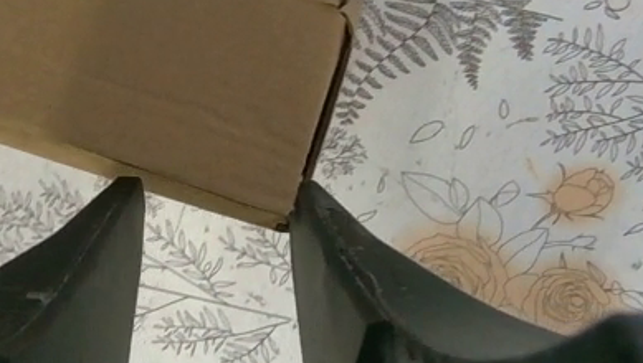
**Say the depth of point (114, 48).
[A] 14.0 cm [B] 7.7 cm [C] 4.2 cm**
A

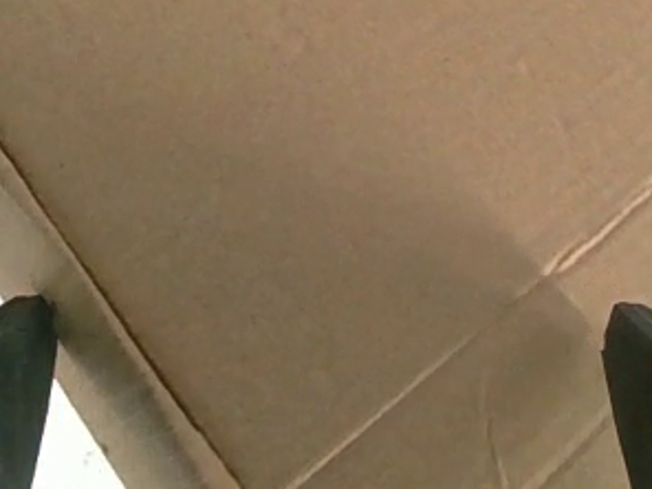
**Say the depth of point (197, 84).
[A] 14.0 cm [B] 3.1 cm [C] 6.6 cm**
A

